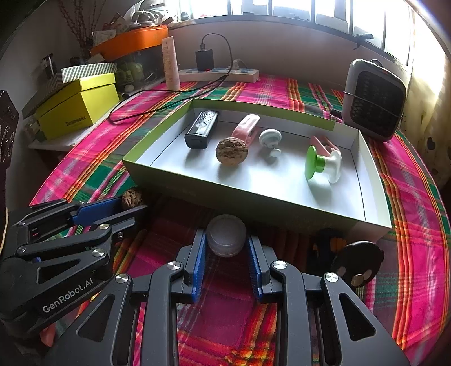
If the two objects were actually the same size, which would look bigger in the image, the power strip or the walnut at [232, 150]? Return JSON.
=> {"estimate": "the walnut"}
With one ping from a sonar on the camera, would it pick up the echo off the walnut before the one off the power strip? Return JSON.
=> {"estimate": "yes"}
